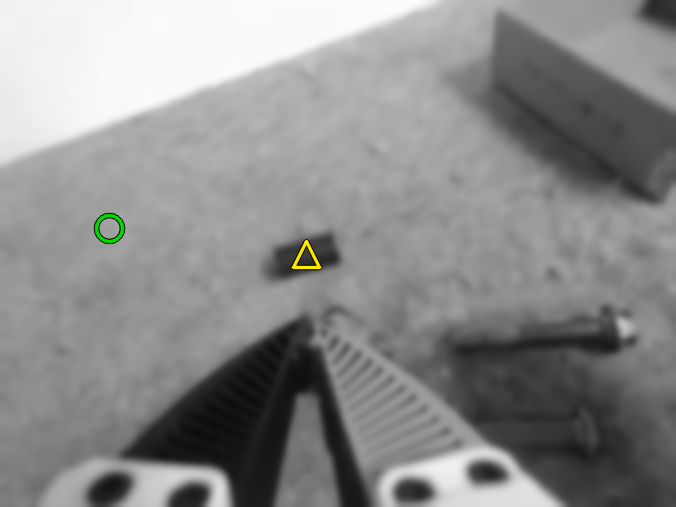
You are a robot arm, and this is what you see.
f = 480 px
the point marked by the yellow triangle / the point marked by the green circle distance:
15.4 centimeters.
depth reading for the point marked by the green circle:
32.2 centimeters.
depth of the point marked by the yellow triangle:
25.5 centimeters.
